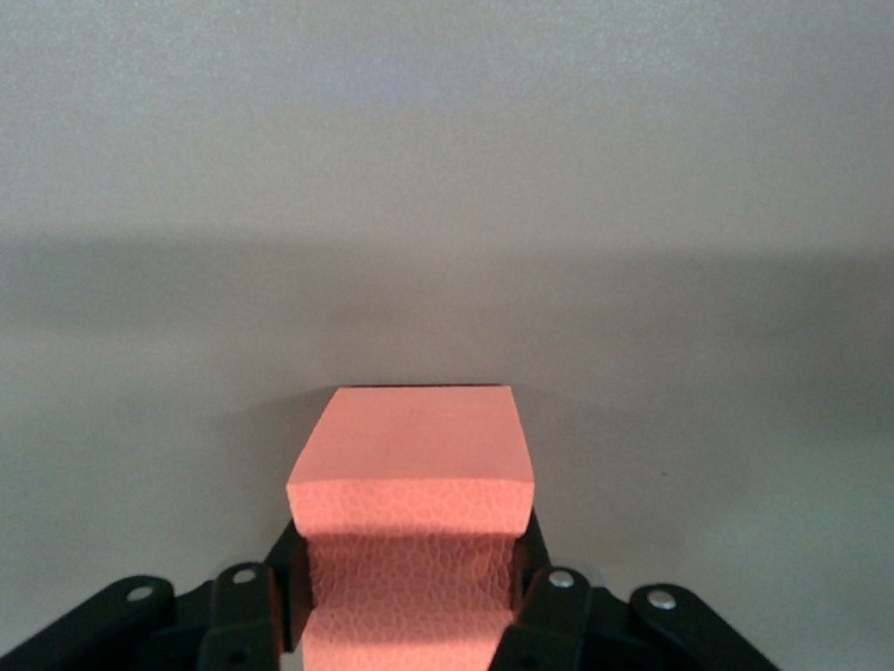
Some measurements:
### Is the fingertip distance to the orange block seen at (414,477) shorter than 8.7 centimetres? Answer yes or no.
yes

